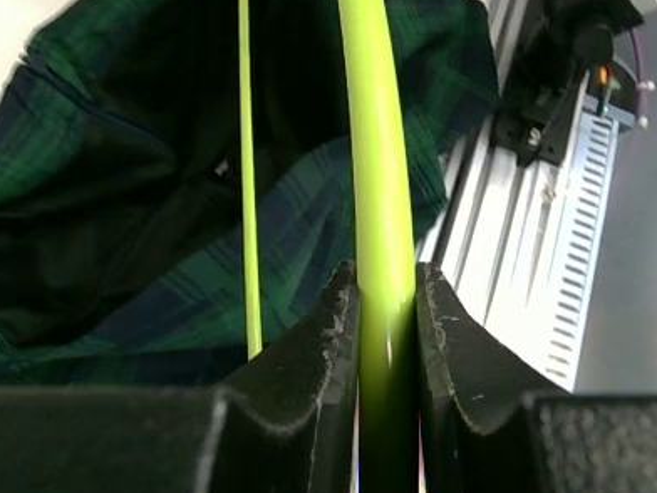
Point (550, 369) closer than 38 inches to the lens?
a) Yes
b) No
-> a
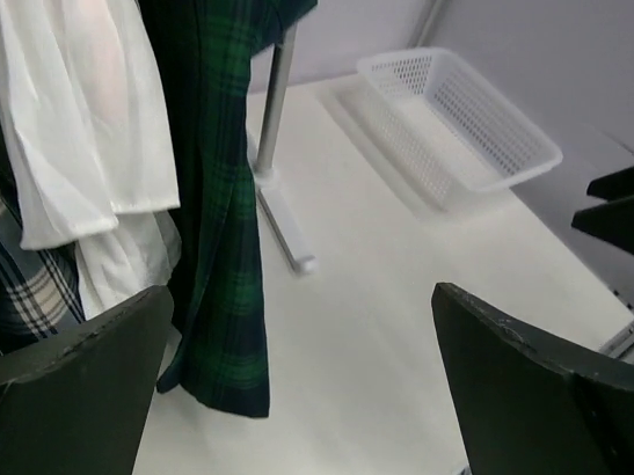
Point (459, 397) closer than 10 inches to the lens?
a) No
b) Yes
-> b
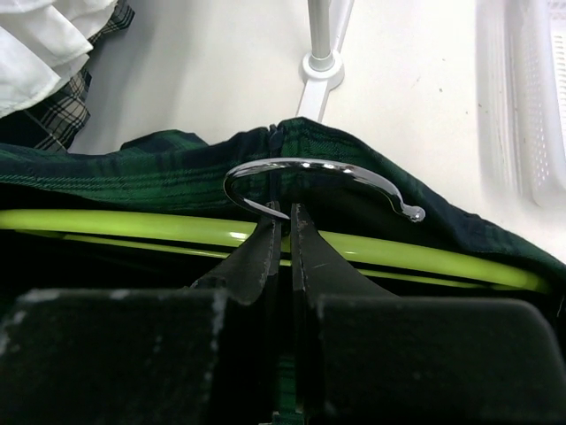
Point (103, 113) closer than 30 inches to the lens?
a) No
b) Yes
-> b
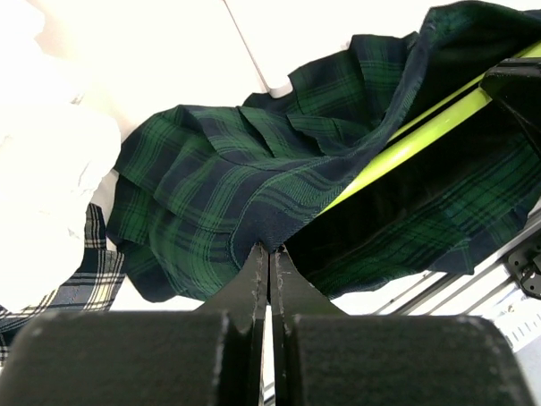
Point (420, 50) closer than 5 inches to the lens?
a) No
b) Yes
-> a
